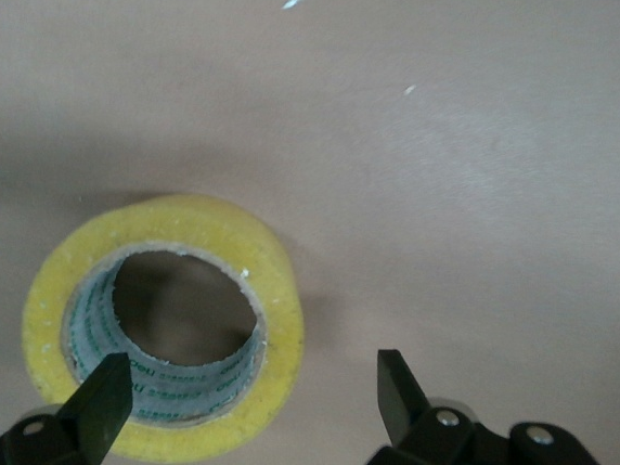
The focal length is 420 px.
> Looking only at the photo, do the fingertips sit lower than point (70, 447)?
No.
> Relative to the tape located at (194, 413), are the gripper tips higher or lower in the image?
The gripper tips are higher in the image.
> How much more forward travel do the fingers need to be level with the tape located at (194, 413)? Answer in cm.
1.3 centimetres along the approach axis.
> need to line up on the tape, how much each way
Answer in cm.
The offset is 2.7 centimetres to the left and 3.1 centimetres down.
